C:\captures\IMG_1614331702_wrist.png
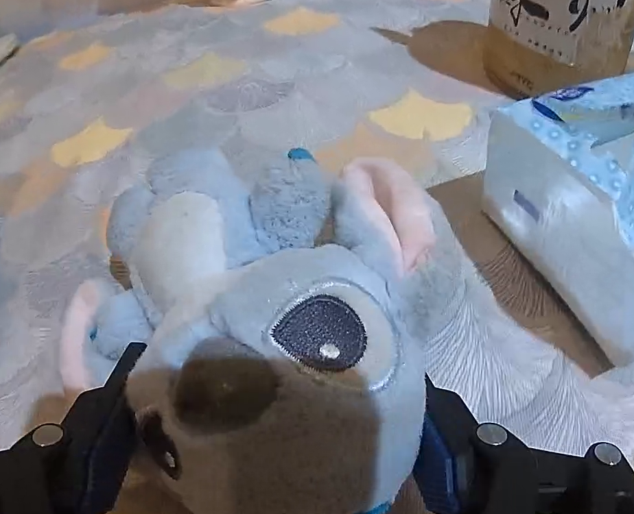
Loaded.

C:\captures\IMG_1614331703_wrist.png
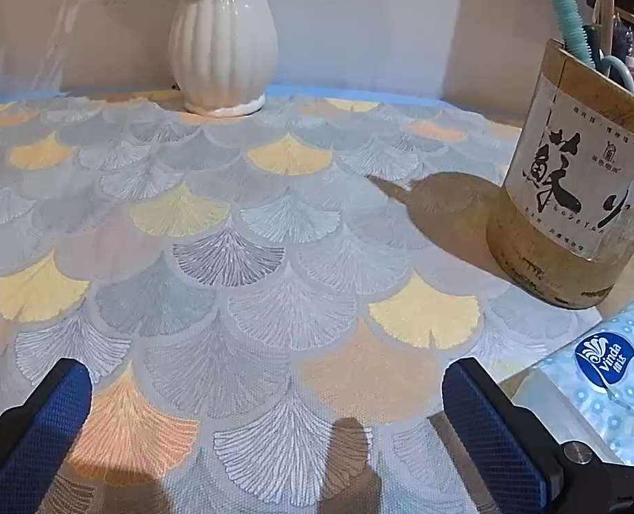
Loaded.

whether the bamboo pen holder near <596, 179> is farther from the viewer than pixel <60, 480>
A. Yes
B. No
A
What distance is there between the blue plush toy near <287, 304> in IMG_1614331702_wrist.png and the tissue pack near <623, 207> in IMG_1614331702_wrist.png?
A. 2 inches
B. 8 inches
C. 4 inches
C
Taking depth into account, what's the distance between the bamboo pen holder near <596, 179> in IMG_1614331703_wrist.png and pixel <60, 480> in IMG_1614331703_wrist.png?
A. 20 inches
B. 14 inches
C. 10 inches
C
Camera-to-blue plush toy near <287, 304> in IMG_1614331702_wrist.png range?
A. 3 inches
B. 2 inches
A
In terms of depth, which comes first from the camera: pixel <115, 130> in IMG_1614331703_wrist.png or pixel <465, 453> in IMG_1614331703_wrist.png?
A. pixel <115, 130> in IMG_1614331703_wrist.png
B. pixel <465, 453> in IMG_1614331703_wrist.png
B
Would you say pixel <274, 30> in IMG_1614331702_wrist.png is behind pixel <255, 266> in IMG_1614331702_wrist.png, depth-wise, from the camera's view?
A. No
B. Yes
B
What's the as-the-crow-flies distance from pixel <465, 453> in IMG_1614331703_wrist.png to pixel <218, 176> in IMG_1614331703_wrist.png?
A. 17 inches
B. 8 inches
B
